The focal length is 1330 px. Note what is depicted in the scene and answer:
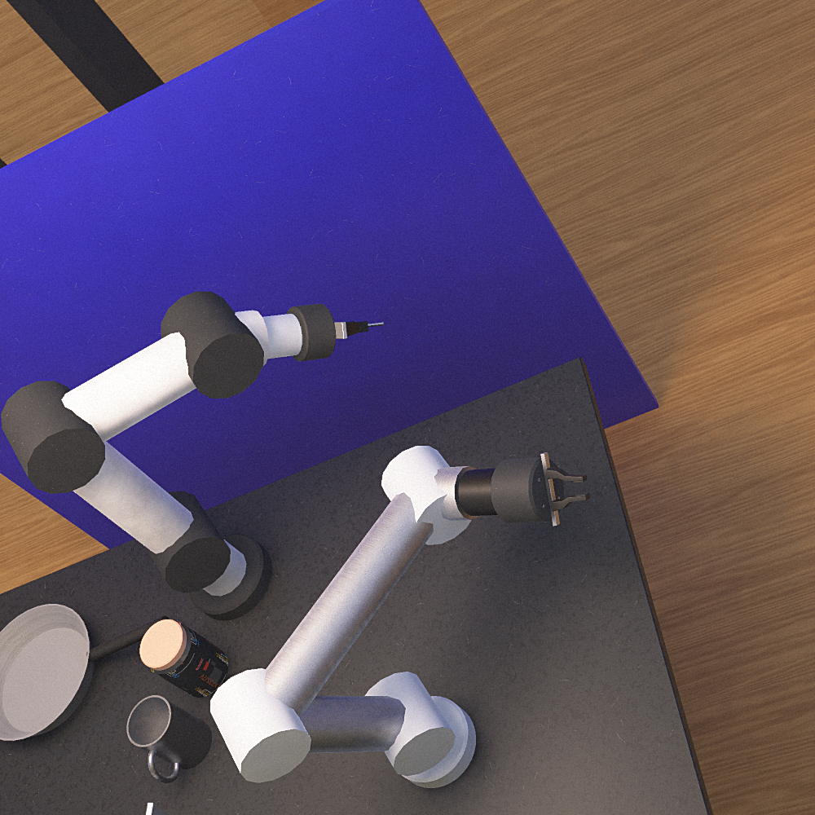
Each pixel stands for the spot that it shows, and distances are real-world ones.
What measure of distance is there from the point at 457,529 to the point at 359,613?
0.644ft

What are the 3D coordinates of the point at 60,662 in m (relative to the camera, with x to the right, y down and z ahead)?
(-0.590, 0.434, 2.266)

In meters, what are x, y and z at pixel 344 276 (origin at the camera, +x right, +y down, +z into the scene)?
(-0.111, -0.229, 2.330)

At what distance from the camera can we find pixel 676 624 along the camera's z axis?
250.3 cm

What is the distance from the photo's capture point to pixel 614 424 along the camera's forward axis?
279.2 cm

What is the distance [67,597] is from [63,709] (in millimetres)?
215

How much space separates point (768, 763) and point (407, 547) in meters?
0.935

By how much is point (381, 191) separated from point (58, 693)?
39.27 inches

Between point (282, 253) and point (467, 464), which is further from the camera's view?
point (282, 253)

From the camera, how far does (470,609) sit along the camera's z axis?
196.1cm

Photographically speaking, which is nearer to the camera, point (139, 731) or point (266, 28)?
point (139, 731)

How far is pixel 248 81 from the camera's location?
1.973 m

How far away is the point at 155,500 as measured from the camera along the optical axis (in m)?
1.955

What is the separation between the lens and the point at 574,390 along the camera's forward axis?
2080mm

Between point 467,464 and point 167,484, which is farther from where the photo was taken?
point 167,484

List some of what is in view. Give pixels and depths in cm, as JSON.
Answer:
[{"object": "pan", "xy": [49, 667], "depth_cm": 227.2}, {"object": "jar", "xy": [183, 658], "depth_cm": 201.0}]

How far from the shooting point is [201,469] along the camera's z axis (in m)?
2.719

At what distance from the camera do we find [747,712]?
2.357 m
